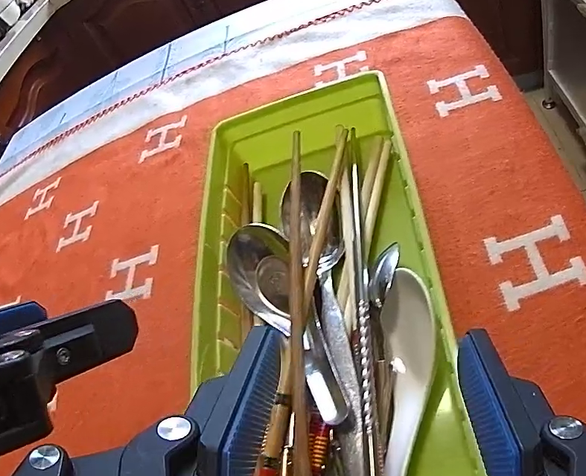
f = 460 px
Depth to the spot at <47, 361>, please. Measure in mm. A rough figure will do. Answer in JSON. Answer: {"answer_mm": 110}
From the camera, how far is the spot at <263, 69> (mm)? A rough figure will do. Answer in JSON. Answer: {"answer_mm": 417}
How much larger is the depth of the spot at <303, 345> than that of the spot at <316, 451> (mm)? A rough figure will do. Answer in JSON. Answer: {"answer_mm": 31}
Report the depth value at the spot at <441, 84>. Measure in mm. A rough figure will do. Answer in JSON. Answer: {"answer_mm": 314}
Identify the one closer to the camera: the spot at <456, 303> or the spot at <240, 51>. Answer in JSON. Answer: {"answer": "spot at <456, 303>"}
How far is the spot at <47, 361> from the spot at <240, 51> (mm)? A rough figure will do. Answer in JSON. Answer: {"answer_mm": 417}
In the actual world, the spot at <441, 84> is how far from the spot at <303, 345> (mm)? A rough figure will do. Answer in JSON. Answer: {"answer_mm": 220}
